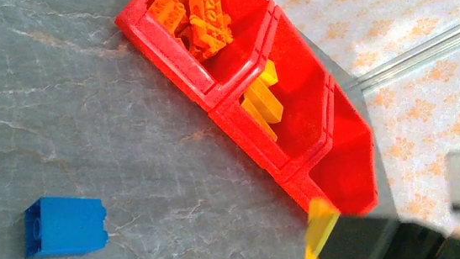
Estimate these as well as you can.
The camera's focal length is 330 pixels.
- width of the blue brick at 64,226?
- 3.4 cm
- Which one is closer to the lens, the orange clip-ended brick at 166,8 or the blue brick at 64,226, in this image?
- the blue brick
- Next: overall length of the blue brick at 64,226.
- 4.8 cm
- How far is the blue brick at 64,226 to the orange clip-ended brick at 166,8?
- 24.8 cm
